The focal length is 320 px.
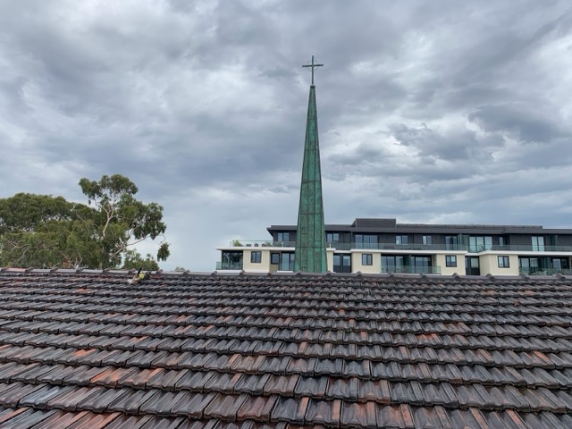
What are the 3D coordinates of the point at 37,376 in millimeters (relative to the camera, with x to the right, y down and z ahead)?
(-2440, 1590, 3186)

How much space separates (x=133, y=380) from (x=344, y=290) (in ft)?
10.8

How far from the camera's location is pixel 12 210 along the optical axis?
103ft

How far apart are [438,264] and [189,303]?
40.5 metres

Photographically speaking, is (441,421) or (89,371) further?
(89,371)

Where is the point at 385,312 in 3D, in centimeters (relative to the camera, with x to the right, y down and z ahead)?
(136, 133, 443)

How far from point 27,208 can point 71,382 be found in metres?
36.6

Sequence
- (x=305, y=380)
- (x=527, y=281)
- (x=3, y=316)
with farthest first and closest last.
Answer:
(x=527, y=281) → (x=3, y=316) → (x=305, y=380)

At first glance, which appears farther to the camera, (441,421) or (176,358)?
(176,358)

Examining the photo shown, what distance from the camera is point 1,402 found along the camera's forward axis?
2844 millimetres

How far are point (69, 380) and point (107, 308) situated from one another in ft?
5.76

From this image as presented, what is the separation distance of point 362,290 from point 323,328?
1.64 meters

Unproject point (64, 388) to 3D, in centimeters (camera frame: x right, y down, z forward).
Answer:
(-207, 163, 304)

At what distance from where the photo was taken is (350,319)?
166 inches

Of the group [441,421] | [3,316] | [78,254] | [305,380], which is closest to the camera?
[441,421]

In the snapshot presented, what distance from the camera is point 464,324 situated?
4.03 m

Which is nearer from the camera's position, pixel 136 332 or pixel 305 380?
pixel 305 380

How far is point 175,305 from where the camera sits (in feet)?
16.1

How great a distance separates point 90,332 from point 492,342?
4733mm

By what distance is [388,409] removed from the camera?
262 centimetres

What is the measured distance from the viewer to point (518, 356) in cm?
335

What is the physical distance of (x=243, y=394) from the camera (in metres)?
2.84

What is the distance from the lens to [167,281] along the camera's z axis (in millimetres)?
6180
